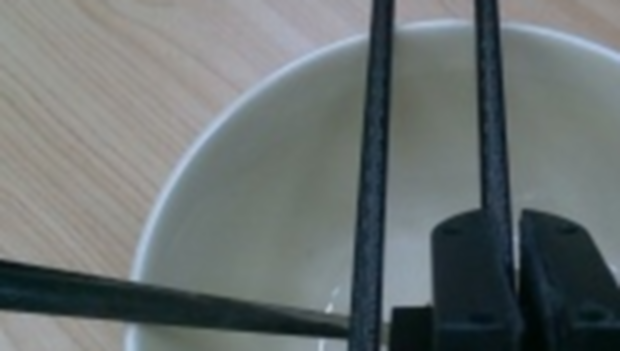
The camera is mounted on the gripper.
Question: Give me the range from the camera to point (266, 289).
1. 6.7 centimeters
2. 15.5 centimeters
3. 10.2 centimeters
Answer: 2. 15.5 centimeters

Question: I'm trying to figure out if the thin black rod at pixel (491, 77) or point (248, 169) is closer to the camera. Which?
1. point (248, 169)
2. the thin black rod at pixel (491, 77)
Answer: 2. the thin black rod at pixel (491, 77)

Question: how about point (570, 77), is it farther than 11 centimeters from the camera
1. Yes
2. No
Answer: 1. Yes

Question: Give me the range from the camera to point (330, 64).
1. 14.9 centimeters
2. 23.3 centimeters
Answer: 1. 14.9 centimeters

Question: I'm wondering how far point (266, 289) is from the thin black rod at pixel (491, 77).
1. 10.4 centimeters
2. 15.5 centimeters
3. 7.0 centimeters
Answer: 3. 7.0 centimeters

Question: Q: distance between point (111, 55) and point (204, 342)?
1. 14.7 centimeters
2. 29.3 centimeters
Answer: 1. 14.7 centimeters

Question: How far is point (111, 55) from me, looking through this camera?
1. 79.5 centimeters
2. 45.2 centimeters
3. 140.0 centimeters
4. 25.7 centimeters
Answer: 4. 25.7 centimeters

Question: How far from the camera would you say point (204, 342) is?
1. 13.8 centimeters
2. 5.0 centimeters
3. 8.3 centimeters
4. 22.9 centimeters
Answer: 1. 13.8 centimeters

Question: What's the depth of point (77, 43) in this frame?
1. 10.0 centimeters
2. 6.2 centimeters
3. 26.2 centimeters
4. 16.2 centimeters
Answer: 3. 26.2 centimeters

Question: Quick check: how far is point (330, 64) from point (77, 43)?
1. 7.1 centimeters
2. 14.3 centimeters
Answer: 2. 14.3 centimeters

